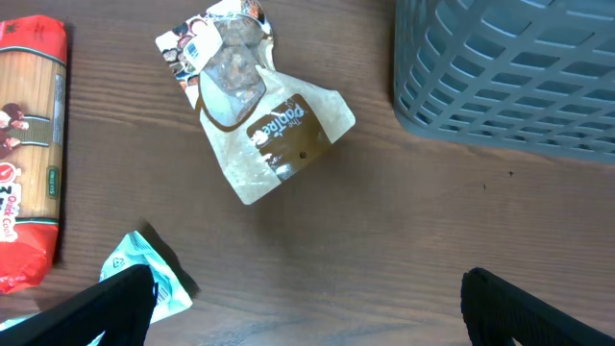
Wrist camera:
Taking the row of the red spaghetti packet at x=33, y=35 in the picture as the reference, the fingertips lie below it.
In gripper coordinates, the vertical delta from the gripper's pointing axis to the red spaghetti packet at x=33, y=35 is 59 mm up.
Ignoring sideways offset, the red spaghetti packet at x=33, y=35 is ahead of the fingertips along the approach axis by 289 mm.
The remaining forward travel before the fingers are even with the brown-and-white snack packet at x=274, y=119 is 236 mm.
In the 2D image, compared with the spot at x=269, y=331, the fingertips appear higher.
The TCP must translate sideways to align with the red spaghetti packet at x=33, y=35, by 295 mm to the left.
